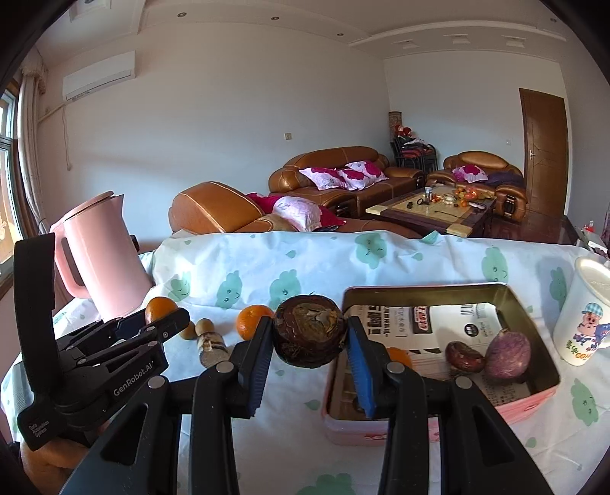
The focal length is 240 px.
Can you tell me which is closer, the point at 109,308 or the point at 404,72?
the point at 109,308

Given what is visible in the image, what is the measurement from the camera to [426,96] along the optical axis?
9.933 feet

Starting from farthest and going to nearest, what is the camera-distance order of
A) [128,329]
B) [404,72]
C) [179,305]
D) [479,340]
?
1. [404,72]
2. [179,305]
3. [479,340]
4. [128,329]

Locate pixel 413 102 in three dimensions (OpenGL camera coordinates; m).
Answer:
(1.960, 2.959, -3.263)

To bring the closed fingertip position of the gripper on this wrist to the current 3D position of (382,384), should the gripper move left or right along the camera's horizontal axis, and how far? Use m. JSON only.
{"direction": "right", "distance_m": 0.024}

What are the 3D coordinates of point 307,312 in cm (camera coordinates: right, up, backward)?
(0.0, -2.4, -11.0)

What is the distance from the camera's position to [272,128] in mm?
2454

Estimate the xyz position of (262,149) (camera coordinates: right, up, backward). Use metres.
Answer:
(-0.533, 1.310, -2.470)

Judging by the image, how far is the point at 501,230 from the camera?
7.056 feet

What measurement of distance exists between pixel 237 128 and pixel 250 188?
0.722 metres

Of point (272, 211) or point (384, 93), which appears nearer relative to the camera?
point (272, 211)

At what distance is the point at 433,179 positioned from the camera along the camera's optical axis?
115.46 inches

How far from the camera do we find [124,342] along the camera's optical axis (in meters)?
0.114

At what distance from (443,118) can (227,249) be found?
442.3cm

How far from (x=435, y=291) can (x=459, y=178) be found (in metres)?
3.368

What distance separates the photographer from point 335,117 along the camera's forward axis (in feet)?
9.694

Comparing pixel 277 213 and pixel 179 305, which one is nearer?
pixel 179 305

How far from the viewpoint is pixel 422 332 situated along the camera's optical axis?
0.224 m

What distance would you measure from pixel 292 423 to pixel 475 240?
313 mm

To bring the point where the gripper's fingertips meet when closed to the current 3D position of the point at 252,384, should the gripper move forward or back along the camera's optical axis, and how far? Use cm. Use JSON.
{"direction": "back", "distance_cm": 6.0}

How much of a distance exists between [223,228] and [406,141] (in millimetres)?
3663

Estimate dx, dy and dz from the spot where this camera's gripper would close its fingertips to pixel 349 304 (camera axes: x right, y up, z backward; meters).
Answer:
(0.044, -0.010, -0.122)

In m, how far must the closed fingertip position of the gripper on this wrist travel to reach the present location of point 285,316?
0.025

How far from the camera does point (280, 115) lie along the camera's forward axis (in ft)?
8.071

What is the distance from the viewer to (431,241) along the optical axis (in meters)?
0.300

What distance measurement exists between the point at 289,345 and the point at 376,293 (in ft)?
0.530

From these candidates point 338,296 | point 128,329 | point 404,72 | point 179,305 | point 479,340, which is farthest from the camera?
point 404,72
